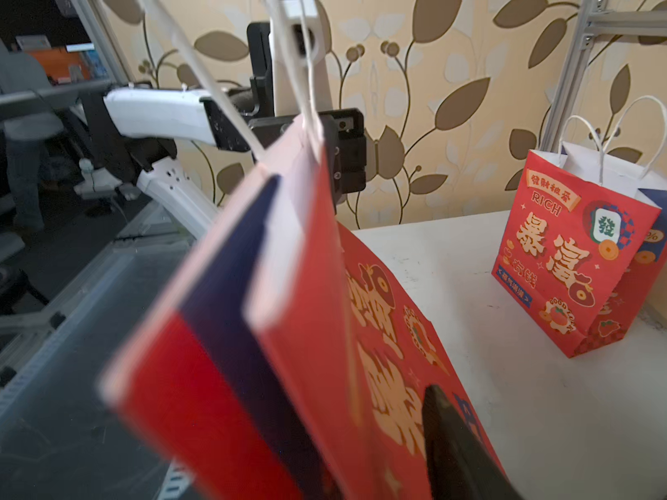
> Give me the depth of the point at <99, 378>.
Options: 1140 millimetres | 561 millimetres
561 millimetres
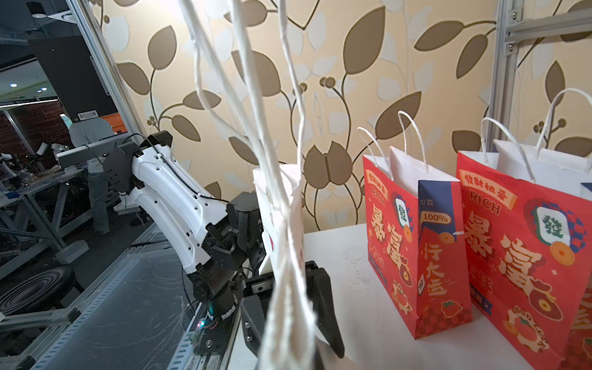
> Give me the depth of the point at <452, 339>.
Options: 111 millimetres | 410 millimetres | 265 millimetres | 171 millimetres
410 millimetres
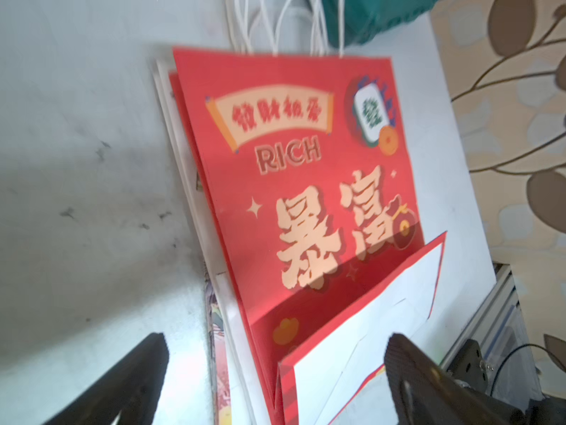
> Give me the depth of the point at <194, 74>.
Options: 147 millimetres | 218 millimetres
147 millimetres
